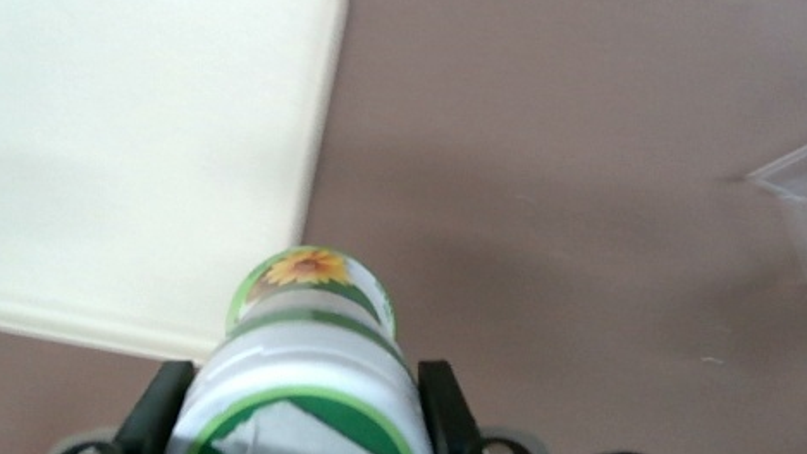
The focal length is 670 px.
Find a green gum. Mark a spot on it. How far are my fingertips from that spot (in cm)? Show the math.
Where the fingertips would meet: pixel (308, 383), depth ≈ 15.5 cm
Green gum: pixel (298, 430), depth ≈ 12.2 cm
Forward = object depth - fingertip depth = 12.2 - 15.5 = -3.3 cm
Right of the fingertips ≈ 0.0 cm
Down from the fingertips ≈ -0.3 cm
Total distance = √(forward² + right² + down²) = √((-3.3)² + 0.0² + (-0.3)²) = 3.3 cm
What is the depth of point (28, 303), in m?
0.418
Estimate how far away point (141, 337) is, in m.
0.423
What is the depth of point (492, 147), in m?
0.405
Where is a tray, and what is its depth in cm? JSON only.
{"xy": [33, 104], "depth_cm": 39.0}
